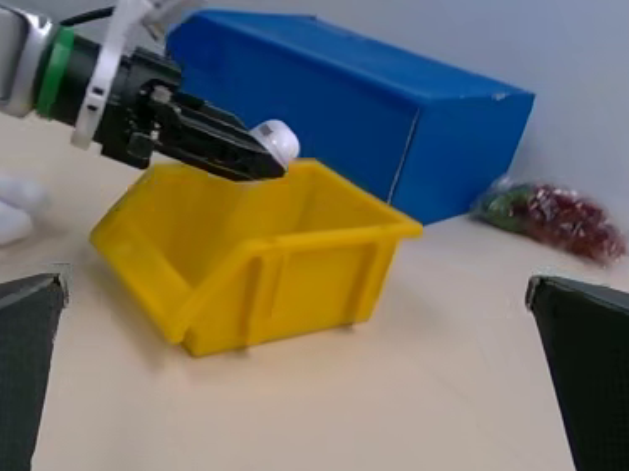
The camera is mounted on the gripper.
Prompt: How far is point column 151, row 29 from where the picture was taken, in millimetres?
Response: Approx. 387 mm

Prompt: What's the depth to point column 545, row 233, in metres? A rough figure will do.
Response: Approx. 0.71 m

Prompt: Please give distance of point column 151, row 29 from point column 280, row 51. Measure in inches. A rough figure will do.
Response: Approx. 12 in

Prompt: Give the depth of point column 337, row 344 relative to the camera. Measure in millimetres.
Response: Approx. 465 mm

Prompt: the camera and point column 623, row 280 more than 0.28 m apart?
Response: Yes

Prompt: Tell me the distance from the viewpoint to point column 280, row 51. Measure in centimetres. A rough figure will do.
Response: Approx. 67 cm

